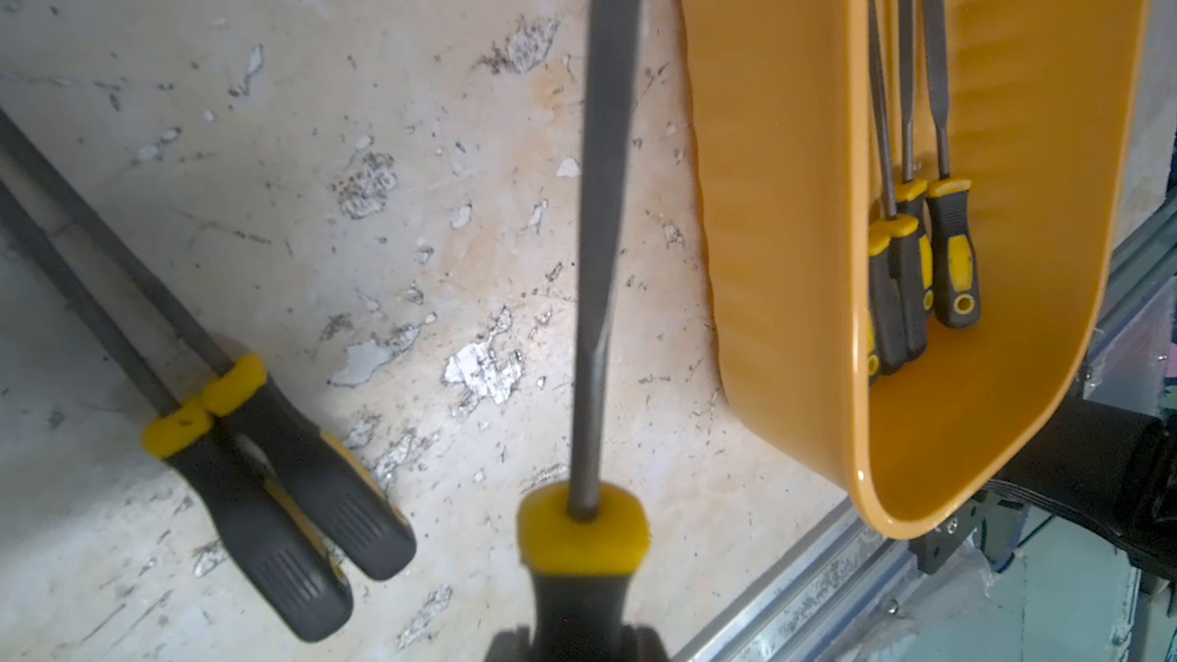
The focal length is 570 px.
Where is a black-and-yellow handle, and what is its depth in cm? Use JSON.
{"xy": [331, 485], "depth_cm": 12.7}
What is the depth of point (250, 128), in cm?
12.1
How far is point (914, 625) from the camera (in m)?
0.31
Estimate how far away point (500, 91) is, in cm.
14.8
